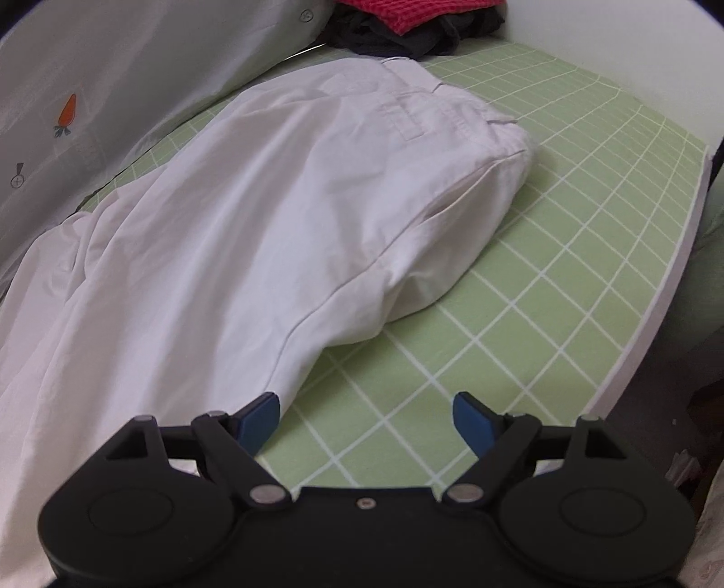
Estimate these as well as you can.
Need depth of pixel column 520, row 82 from the camera.
=> approx. 0.366 m
Need depth of the white trousers at pixel column 281, row 217 from the camera.
=> approx. 0.246 m
Need depth of pixel column 529, row 283 from the camera.
=> approx. 0.222 m
Need depth of the green checked mat at pixel column 520, row 316 from the camera.
=> approx. 0.211 m
Need depth of pixel column 314, row 377 from the camera.
=> approx. 0.210 m
Need depth of pixel column 346, row 215 from the camera.
=> approx. 0.225 m
